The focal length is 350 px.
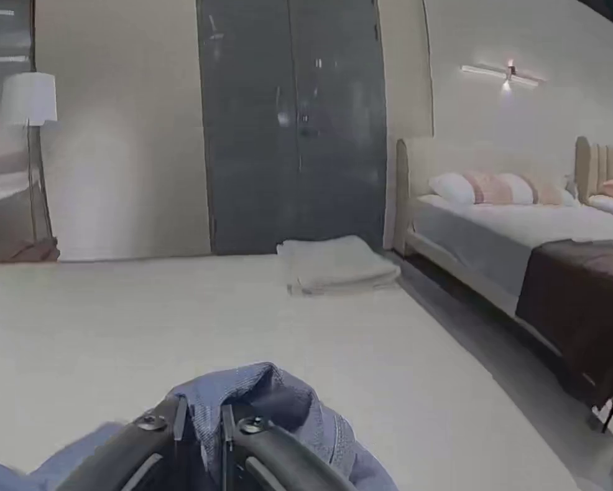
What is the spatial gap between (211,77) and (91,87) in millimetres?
946

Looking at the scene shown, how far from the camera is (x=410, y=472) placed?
1.280 ft

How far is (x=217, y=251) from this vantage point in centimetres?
274.9

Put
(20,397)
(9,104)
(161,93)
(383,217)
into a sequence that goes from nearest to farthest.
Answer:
1. (20,397)
2. (9,104)
3. (161,93)
4. (383,217)

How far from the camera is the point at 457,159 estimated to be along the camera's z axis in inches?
106.44

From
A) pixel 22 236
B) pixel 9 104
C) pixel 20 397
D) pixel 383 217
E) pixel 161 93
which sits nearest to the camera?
pixel 20 397

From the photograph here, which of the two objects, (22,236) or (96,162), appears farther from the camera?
(96,162)

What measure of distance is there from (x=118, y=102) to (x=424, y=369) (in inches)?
104.66

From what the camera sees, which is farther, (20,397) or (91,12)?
(91,12)

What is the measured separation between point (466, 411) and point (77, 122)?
2911mm

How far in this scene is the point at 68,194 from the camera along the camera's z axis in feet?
7.688

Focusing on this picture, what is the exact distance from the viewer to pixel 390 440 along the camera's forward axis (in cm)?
44.5

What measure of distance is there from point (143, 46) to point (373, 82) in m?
1.803

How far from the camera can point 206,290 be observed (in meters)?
0.899

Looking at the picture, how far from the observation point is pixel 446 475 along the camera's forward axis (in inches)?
15.06

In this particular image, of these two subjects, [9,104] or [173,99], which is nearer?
[9,104]

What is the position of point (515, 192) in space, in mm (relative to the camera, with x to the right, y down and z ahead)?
(1642, -392, 2473)

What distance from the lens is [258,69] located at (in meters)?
2.446

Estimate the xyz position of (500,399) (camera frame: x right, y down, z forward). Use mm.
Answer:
(345, 250, 521)

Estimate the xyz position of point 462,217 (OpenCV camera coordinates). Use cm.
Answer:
(96.5, -16.6, 206.6)

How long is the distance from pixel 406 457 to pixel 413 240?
239.8 cm

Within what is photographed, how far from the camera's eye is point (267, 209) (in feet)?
9.005

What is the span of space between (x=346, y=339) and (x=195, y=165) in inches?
86.43
